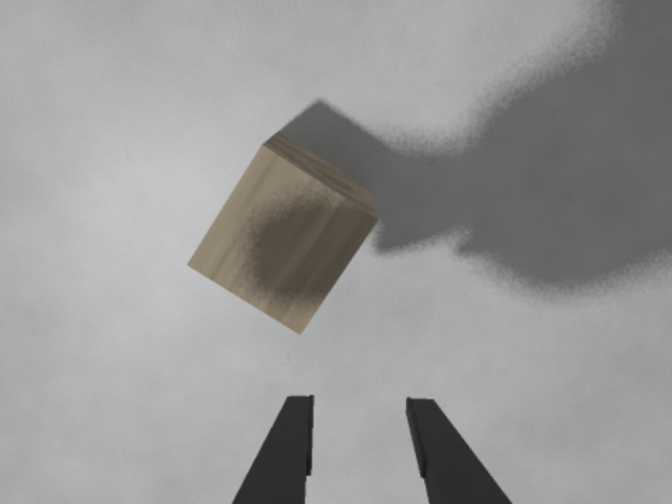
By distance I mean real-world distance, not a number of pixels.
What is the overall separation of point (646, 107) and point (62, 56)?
0.201m

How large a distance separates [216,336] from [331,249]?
0.285ft

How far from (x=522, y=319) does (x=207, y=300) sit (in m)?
0.117

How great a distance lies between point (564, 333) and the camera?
0.877 ft

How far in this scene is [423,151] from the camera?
0.252 metres

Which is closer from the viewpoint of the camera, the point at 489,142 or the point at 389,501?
the point at 489,142

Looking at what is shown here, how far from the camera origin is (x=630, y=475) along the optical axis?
28.0 centimetres

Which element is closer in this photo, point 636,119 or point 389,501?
point 636,119

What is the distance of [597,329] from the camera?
26.7cm

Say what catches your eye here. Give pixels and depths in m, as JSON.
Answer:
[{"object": "block", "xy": [286, 233], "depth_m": 0.198}]

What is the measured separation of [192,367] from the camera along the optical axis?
27.0 centimetres

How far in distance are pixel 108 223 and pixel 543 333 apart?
16.5cm

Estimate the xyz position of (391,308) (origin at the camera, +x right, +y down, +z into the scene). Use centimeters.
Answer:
(2.0, 2.1, 26.5)

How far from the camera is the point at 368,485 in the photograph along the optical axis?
11.07 inches

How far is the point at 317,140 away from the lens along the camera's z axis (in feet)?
0.823

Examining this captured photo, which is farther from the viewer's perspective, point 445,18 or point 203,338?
point 203,338

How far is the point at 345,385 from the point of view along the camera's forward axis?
272 millimetres

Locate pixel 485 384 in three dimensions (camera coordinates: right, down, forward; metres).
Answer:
(0.056, 0.050, 0.272)
